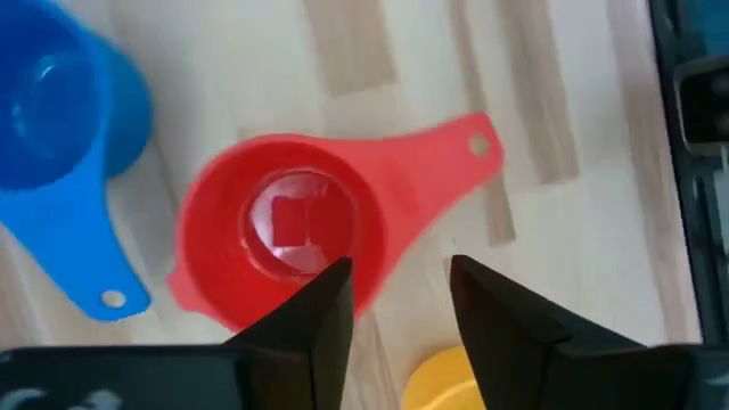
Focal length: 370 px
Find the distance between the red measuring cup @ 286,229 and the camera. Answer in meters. 0.197
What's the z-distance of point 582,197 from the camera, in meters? 0.207
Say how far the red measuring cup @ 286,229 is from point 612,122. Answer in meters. 0.190
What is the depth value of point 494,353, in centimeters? 7.7
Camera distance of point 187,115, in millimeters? 191
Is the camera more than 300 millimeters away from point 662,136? Nope.
